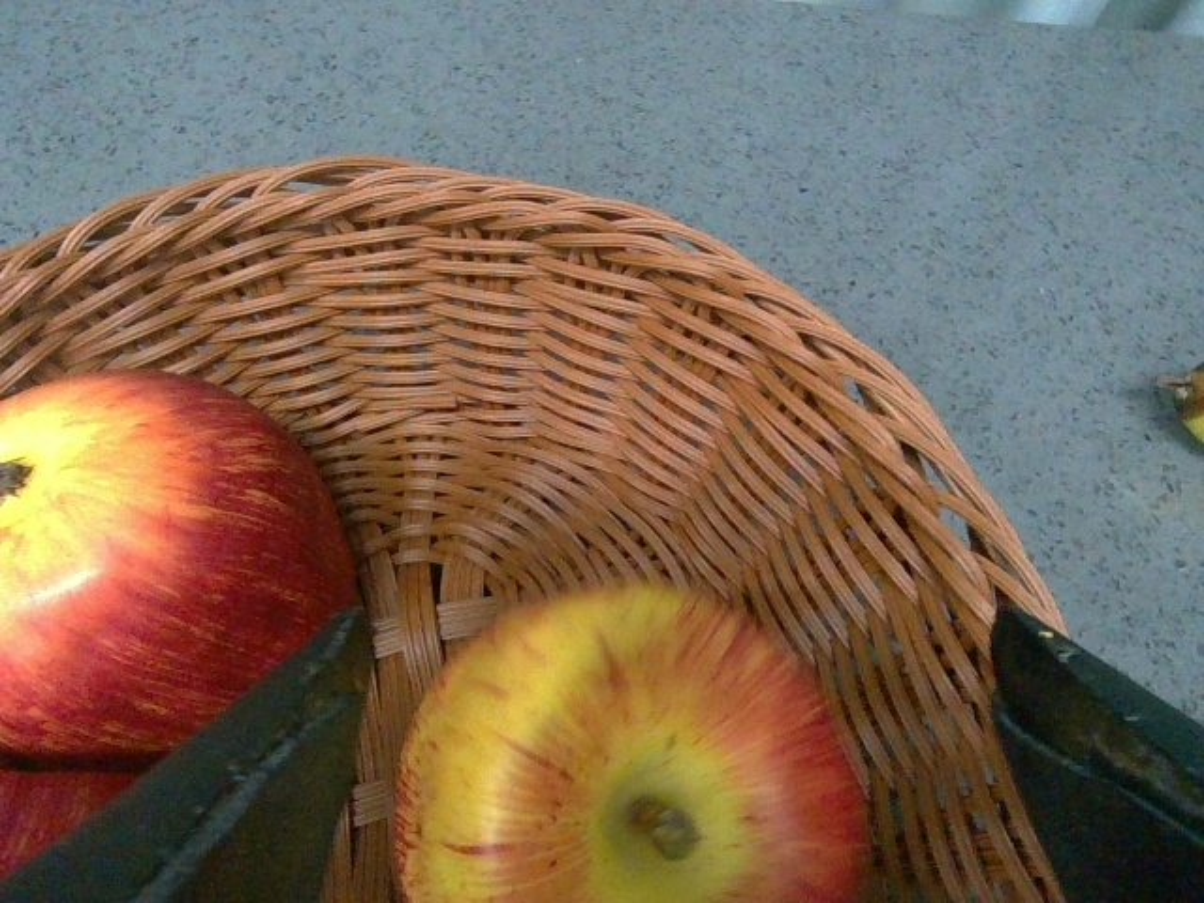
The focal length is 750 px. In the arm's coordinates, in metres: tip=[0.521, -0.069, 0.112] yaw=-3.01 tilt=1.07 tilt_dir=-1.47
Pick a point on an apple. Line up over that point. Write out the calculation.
Apple: at (633, 751)
Spot straight below the gripper: (660, 635)
Offset right in the picture ≈ -0.004 m
Offset up in the picture ≈ -0.016 m
Picture right, in the arm's axes = (cos(yaw), sin(yaw)) = (cos(-3.01), sin(-3.01)) = (-0.991, -0.131)
Picture up, in the arm's axes = (-sin(yaw), cos(yaw)) = (0.131, -0.991)
Move = offset right * picture right + offset up * picture up = -0.004 * (-0.991, -0.131) + (-0.016) * (0.131, -0.991) = (0.002, 0.016) m
Target = tip + move = (0.521, -0.069) + (0.002, 0.016) = (0.523, -0.053) m
Distance to move = sqrt(0.002^2 + 0.016^2) = 0.016 m
Lined up already (within 0.02 m)? 0.016 < 0.02, so yes
